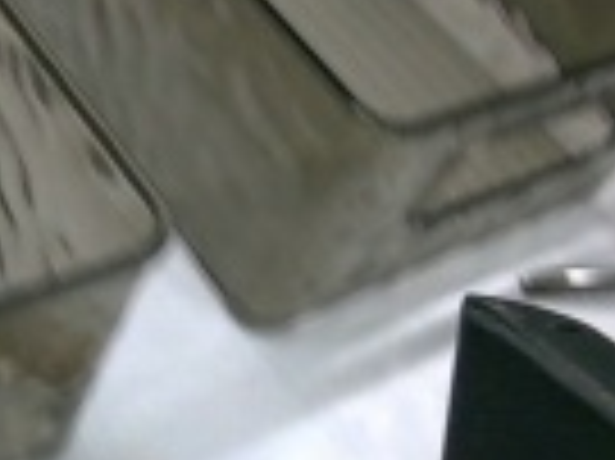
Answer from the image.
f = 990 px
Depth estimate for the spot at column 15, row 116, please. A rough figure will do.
~200 millimetres
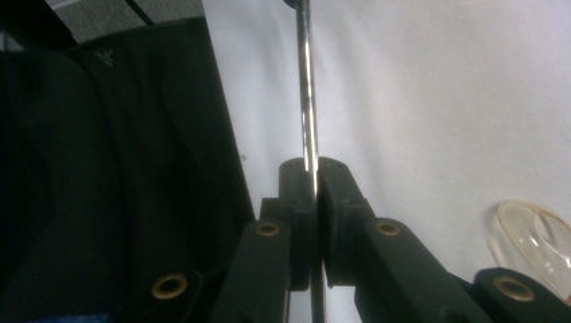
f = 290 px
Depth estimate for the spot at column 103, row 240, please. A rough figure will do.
~190 millimetres
